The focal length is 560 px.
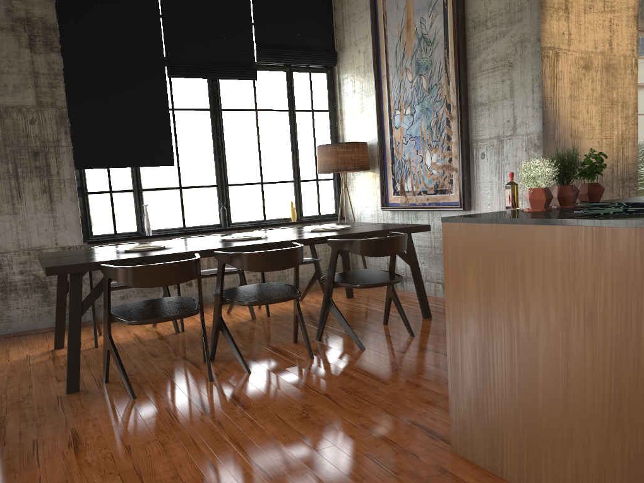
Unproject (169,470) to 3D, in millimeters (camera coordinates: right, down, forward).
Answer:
(-819, 1231, 2966)

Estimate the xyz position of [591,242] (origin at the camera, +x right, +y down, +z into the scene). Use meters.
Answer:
(1.03, 0.00, 2.14)

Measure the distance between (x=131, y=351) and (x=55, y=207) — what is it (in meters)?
2.42

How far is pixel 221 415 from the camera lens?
3.68 metres

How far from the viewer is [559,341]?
230 cm

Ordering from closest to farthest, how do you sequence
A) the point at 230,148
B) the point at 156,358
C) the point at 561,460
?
the point at 561,460 → the point at 156,358 → the point at 230,148

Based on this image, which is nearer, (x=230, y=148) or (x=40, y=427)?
(x=40, y=427)

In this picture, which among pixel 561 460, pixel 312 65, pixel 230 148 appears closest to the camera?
pixel 561 460

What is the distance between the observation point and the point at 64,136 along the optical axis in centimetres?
679

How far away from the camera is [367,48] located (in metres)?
7.86

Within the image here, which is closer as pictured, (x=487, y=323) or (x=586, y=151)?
(x=487, y=323)

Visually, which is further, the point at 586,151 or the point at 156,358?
the point at 586,151

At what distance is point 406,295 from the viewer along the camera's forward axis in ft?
24.1

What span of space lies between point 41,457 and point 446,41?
5621 mm

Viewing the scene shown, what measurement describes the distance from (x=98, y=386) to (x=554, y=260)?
12.0ft

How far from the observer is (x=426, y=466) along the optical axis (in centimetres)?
283

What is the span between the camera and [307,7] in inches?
326

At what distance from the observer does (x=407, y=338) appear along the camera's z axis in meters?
5.24

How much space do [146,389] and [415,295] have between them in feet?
12.9

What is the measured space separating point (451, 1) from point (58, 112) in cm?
474

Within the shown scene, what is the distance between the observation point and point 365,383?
411 cm

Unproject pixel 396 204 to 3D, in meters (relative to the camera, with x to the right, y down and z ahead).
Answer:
(1.00, -0.50, 7.51)

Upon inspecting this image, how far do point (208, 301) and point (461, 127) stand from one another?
4045mm
